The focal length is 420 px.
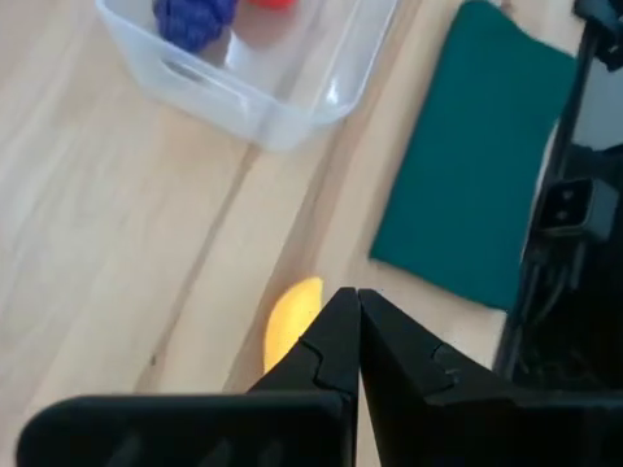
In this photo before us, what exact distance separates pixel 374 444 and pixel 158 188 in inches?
8.83

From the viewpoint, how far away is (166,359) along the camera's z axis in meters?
0.26

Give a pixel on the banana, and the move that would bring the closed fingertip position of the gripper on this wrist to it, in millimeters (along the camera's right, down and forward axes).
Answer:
[291, 324], offset (-25, 35, 146)

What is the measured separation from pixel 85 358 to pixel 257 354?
100 millimetres

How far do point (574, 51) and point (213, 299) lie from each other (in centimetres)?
39.9

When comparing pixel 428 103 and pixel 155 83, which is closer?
pixel 155 83

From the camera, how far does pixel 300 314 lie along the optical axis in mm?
258

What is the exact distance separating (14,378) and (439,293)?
0.28m

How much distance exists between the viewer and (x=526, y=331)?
333 millimetres

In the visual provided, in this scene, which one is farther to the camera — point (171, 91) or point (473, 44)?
point (473, 44)

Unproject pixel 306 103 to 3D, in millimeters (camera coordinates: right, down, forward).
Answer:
(-3, -94, 303)

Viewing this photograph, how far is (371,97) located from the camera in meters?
0.32

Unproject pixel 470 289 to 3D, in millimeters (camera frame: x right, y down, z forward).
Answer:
(118, 42, 308)

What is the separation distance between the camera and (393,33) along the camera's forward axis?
33.3 centimetres

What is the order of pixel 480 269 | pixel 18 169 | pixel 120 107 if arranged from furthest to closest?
pixel 480 269, pixel 120 107, pixel 18 169

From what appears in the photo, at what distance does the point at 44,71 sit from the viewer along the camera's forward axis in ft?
0.83

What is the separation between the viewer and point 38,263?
242mm

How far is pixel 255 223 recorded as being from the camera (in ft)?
0.92
